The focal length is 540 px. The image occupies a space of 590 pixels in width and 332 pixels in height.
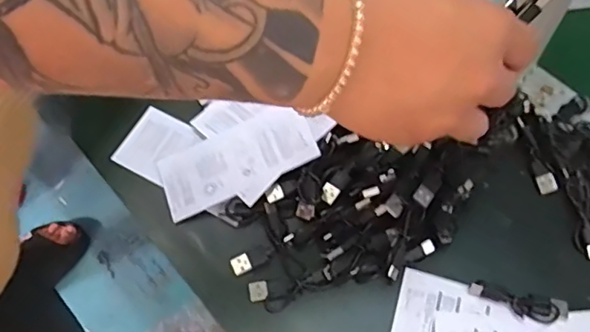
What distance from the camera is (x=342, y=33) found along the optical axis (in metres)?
0.228

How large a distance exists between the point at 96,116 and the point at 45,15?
0.997 ft

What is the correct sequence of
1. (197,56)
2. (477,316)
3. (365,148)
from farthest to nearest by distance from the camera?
(365,148) → (477,316) → (197,56)

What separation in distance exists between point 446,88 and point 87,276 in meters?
1.063

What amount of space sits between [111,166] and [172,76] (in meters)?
0.260

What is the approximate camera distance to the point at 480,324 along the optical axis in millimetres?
358

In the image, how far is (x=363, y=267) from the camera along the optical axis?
372 millimetres

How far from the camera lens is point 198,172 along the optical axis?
1.349ft

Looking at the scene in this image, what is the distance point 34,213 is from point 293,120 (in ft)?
3.367

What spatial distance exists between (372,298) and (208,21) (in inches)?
9.79

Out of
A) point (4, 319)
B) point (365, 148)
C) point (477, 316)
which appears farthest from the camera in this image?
point (4, 319)

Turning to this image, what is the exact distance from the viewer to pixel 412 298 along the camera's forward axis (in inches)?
14.49

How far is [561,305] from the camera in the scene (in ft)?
1.179

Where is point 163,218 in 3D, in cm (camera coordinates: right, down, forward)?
(-9.9, 4.0, 40.5)

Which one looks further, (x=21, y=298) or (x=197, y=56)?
(x=21, y=298)

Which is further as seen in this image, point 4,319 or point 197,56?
point 4,319

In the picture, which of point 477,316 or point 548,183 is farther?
point 548,183

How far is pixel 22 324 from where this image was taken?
111.7 centimetres

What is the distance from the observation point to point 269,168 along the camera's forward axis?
0.395 metres

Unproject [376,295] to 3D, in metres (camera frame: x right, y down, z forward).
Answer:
(0.056, 0.090, 0.373)

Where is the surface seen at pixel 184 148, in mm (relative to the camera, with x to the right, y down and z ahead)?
(-87, -14, 425)

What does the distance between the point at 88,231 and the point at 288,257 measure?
0.923m

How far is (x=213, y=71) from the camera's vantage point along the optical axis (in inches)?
7.86
